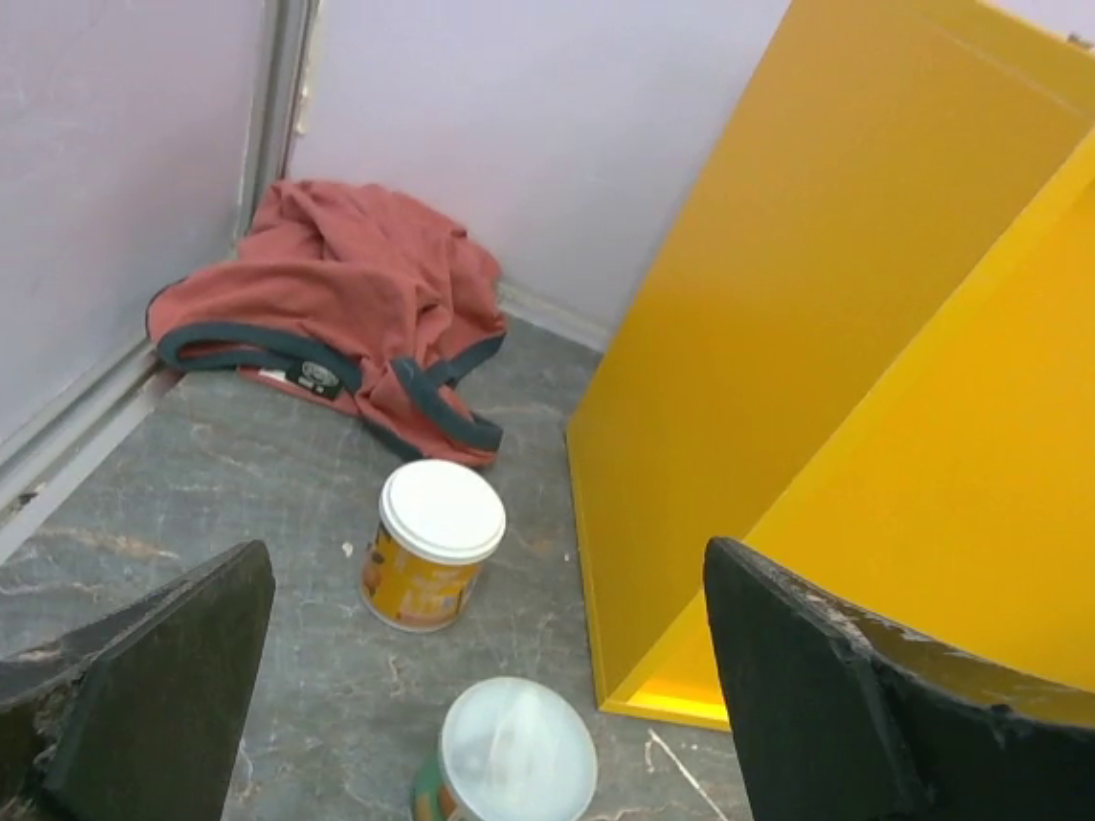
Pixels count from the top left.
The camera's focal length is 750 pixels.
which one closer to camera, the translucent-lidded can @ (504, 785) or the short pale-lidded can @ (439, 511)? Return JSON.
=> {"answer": "translucent-lidded can"}
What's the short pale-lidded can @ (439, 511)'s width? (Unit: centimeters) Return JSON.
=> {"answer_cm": 5.8}
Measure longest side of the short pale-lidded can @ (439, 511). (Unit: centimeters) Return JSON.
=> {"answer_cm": 9.3}
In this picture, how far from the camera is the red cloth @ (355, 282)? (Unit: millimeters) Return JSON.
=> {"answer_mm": 515}
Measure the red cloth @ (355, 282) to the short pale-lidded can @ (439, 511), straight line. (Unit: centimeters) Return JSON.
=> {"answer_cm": 21.1}
